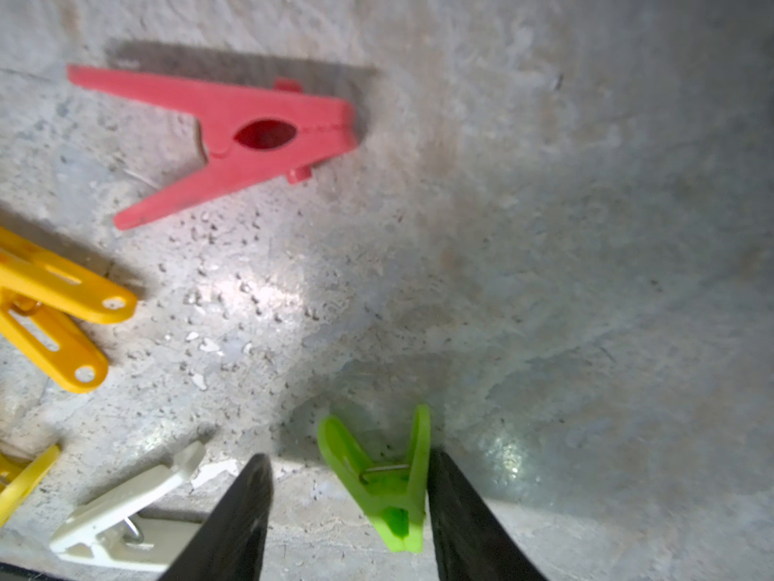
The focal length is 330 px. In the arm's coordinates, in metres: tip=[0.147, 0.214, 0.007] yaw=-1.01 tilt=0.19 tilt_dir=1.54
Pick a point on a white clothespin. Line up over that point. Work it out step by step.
White clothespin: pixel (130, 507)
Spot straight below the gripper: (343, 473)
Error right in the picture ≈ -0.065 m
Error up in the picture ≈ -0.016 m
Picture right, in the arm's axes = (cos(yaw), sin(yaw)) = (cos(-1.01), sin(-1.01)) = (0.532, -0.847)
Picture up, in the arm's axes = (-sin(yaw), cos(yaw)) = (0.847, 0.532)
Move = error right × picture right + error up × picture up = -0.065 × (0.532, -0.847) + (-0.016) × (0.847, 0.532) = (-0.048, 0.047) m
Goal = tip + move = (0.147, 0.214) + (-0.048, 0.047) = (0.099, 0.261) m
Length of the move = √((-0.048)² + 0.047²) = 0.067 m
Lined up to begin with (within 0.02 m)? 0.067 ≥ 0.02, so no
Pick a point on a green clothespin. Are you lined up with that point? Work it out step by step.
Green clothespin: pixel (382, 483)
Spot straight below the gripper: (343, 473)
Error right in the picture ≈ 0.012 m
Error up in the picture ≈ 0.000 m
Picture right, in the arm's axes = (cos(yaw), sin(yaw)) = (cos(-1.01), sin(-1.01)) = (0.532, -0.847)
Picture up, in the arm's axes = (-sin(yaw), cos(yaw)) = (0.847, 0.532)
Move = error right × picture right + error up × picture up = 0.012 × (0.532, -0.847) + 0.000 × (0.847, 0.532) = (0.006, -0.010) m
Goal = tip + move = (0.147, 0.214) + (0.006, -0.010) = (0.153, 0.204) m
Length of the move = √(0.006² + (-0.010)²) = 0.012 m
Lined up (within 0.02 m)? 0.012 < 0.02, so yes
